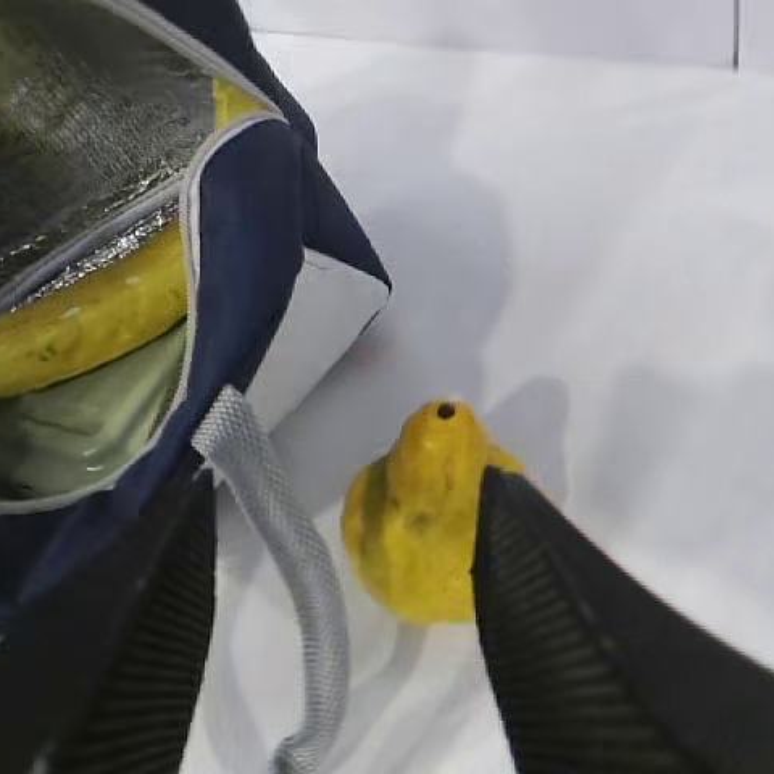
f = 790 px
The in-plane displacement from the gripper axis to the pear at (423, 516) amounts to 0.030 m to the right and 0.088 m down.
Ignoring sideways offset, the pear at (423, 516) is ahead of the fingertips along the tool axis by 0.123 m.
